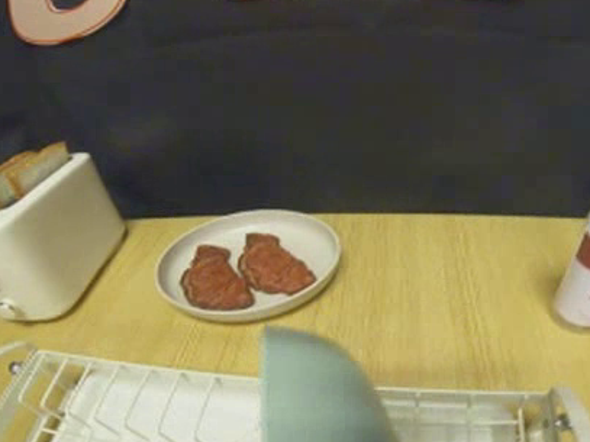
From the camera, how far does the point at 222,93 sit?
1.768 ft

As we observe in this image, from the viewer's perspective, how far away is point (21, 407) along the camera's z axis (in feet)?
1.197

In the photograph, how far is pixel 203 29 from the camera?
1.612 feet

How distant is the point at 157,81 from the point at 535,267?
0.502m

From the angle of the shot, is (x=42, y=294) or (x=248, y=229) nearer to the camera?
(x=42, y=294)

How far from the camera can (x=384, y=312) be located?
430 mm

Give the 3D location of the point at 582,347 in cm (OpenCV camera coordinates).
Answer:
(26.2, 12.6, 36.3)

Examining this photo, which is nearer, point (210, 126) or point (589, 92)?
point (589, 92)

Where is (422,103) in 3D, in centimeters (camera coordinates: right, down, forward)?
(13.4, -15.3, 50.0)

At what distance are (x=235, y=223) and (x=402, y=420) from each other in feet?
1.068

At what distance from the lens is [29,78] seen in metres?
0.571

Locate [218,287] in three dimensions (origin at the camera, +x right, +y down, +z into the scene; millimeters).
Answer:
(-78, 74, 465)

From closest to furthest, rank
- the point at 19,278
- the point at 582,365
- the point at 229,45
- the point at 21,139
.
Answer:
the point at 582,365 < the point at 19,278 < the point at 229,45 < the point at 21,139

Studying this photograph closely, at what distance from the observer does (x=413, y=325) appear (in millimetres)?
412

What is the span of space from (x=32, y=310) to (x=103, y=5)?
0.402 metres

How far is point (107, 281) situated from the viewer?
519 mm

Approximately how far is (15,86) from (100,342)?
45.7 cm

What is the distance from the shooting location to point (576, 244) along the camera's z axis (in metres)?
0.490

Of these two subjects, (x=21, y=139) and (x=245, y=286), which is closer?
(x=245, y=286)

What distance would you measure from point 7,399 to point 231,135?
16.15 inches

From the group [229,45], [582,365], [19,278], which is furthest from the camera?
[229,45]

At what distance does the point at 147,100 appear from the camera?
0.562m

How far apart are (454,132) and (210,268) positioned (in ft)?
1.046
